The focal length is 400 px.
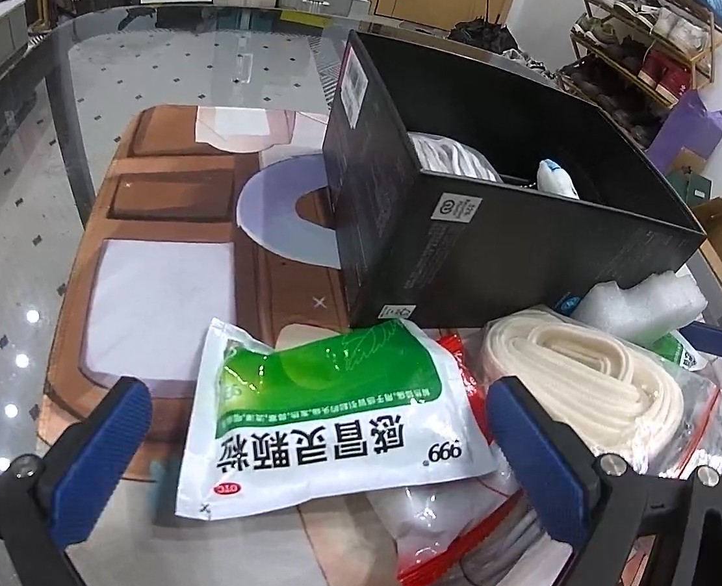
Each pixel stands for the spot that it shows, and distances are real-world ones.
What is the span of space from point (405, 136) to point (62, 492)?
0.392 feet

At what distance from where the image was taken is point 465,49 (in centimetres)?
48.6

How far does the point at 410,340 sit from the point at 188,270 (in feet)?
0.293

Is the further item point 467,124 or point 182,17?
point 182,17

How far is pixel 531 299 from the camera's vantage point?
155 mm

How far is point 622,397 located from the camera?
10.3cm

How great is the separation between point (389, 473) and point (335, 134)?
0.153 meters

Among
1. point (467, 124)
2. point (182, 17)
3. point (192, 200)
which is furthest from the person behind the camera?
point (182, 17)

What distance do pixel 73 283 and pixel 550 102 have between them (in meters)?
0.268

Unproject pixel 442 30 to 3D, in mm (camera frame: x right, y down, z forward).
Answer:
(557, -1616, 2072)

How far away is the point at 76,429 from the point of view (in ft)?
0.230

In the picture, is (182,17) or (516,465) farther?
(182,17)

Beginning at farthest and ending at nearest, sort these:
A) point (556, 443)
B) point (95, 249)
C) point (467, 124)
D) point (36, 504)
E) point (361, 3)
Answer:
point (361, 3) → point (467, 124) → point (95, 249) → point (556, 443) → point (36, 504)

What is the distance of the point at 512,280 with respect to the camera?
0.464ft

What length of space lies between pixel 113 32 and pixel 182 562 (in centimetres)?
52.7

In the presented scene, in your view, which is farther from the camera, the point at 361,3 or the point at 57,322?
the point at 361,3

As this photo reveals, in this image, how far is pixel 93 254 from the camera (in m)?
0.138

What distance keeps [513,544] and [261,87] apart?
34.9cm

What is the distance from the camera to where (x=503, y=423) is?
10.0 centimetres

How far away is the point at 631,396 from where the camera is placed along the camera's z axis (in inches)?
4.06

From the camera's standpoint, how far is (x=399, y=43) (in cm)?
16.7

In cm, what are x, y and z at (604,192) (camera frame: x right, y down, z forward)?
(15.7, -6.0, 21.5)

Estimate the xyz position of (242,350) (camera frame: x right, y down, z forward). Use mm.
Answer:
(-37, 18, 121)
